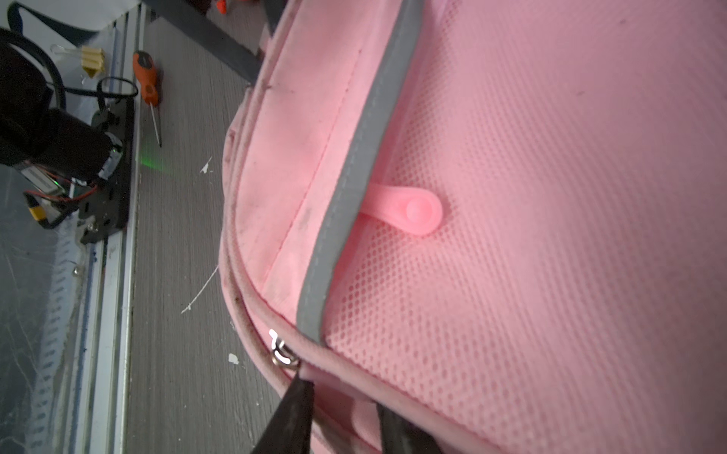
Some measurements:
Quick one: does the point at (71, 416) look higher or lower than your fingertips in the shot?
The point at (71, 416) is lower in the shot.

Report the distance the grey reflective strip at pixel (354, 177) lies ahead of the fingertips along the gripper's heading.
8 mm in the pointing direction.

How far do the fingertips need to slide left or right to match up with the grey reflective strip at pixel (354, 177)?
My estimate is 2 mm right.

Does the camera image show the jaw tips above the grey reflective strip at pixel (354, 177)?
No.

